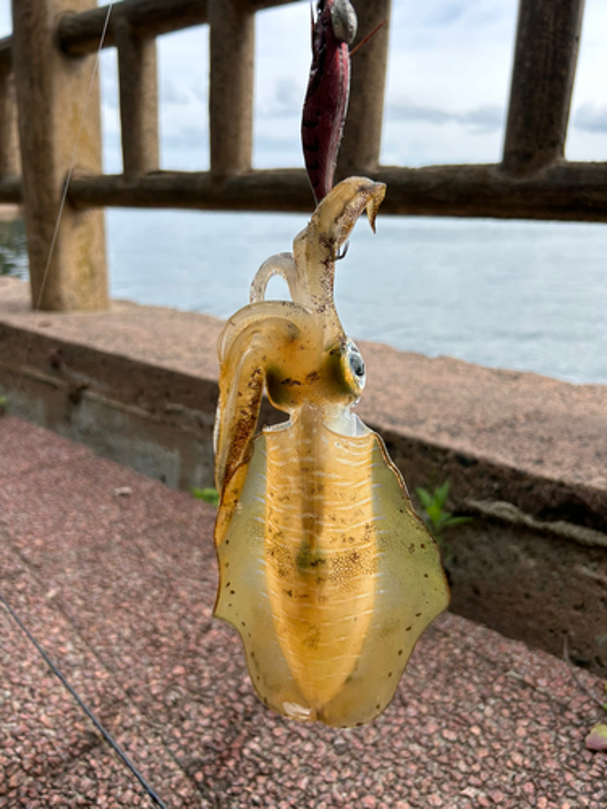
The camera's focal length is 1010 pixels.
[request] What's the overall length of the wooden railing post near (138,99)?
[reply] Around 0.31m, longest side.
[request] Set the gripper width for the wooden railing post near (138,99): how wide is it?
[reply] That'd be about 0.07m.
